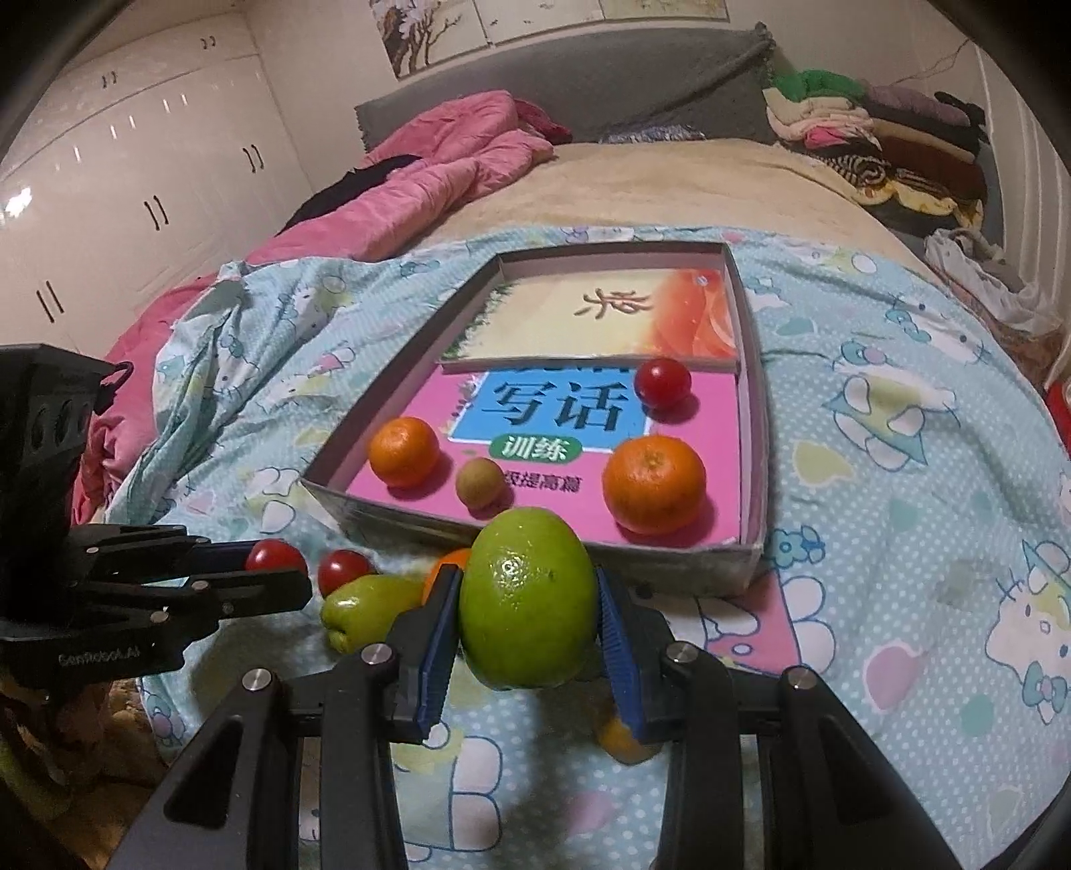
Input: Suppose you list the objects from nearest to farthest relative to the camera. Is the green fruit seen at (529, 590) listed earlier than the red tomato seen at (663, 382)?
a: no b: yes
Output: b
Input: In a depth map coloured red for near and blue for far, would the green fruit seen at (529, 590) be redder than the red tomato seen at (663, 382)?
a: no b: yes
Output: b
